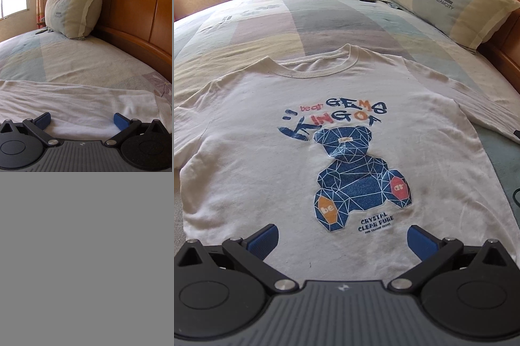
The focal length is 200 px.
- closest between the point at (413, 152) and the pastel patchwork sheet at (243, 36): point at (413, 152)
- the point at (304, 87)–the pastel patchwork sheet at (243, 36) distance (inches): 12
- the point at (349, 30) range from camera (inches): 16
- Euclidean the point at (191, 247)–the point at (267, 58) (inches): 13
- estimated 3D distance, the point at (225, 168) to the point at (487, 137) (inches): 16
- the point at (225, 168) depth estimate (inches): 8
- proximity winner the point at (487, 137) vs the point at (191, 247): point at (191, 247)
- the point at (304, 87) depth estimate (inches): 11
